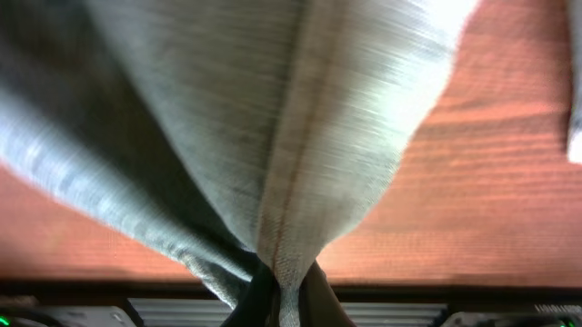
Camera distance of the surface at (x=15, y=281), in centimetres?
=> 28 cm
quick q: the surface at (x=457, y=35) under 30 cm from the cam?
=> yes
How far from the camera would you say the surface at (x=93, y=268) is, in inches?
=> 11 in
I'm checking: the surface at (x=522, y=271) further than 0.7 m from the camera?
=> no
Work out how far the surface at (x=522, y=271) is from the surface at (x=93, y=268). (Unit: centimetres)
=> 40 cm
